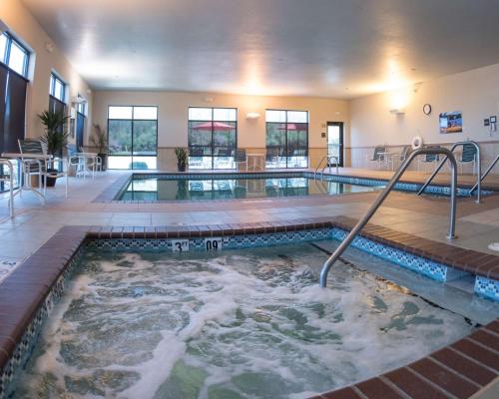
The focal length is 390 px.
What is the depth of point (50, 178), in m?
6.809
